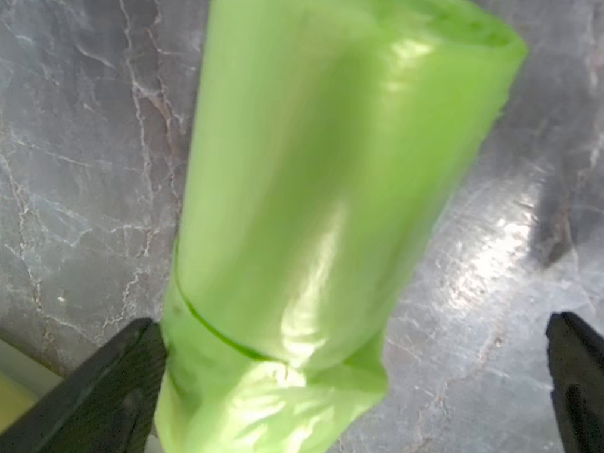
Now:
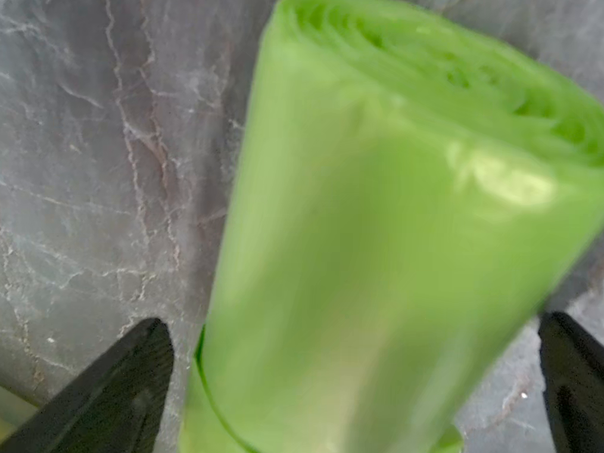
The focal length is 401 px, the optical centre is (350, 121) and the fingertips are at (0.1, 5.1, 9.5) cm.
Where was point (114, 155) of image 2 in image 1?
[123, 113]
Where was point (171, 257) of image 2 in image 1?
[174, 212]
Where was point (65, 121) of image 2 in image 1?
[80, 81]
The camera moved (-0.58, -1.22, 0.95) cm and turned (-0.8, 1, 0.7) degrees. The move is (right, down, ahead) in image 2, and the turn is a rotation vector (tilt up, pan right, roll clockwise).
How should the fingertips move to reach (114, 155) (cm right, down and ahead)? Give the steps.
Match in image 1: (123, 113)
Lens distortion: small
Without the rotation = (123, 113) rotated by (0.8, -1, -0.7) degrees = (113, 110)
Disparity in y = 110 - 155 = -45 px
Pixels from centre = 110 - 121 = -11 px
Depth = (focal length * move down - pixels from centre * move ahead) / disparity = (401 * (-1.22) - (-11) * 0.95) / (-45) = (-489.22 - (-10.45)) / (-45) = -478.77 / (-45) = 10.6 cm
Right of the camera = (x - centre x) * depth / focal length = (114 - 350) * 10.6 / 401 = -6.2 cm
Down from the camera = (y - centre y) * depth / focal length = (155 - 121) * 10.6 / 401 = 0.9 cm
From the fingertips = (right, down, depth) - fingertips = (-6.2, 0.9, 10.6) - (0.1, 5.1, 9.5) = (-6.3, -4.2, 1.1) cm
Between the fingers? no
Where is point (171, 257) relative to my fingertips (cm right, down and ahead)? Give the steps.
Match in image 1: (174, 212)
Lens distortion: small
Without the rotation = (174, 212) rotated by (0.8, -1, -0.7) degrees = (167, 209)
Disparity in y = 209 - 257 = -48 px
Pixels from centre = 209 - 121 = 88 px
Depth = (focal length * move down - pixels from centre * move ahead) / disparity = (401 * (-1.22) - 88 * 0.95) / (-48) = (-489.22 - 83.6) / (-48) = -572.82 / (-48) = 11.9 cm
Right of the camera ≈ -5.3 cm
Down from the camera ≈ 3.8 cm
From the fingertips = (right, down, depth) - fingertips = (-5.3, 3.8, 11.9) - (0.1, 5.1, 9.5) = (-5.4, -1.3, 2.4) cm
Between the fingers? no
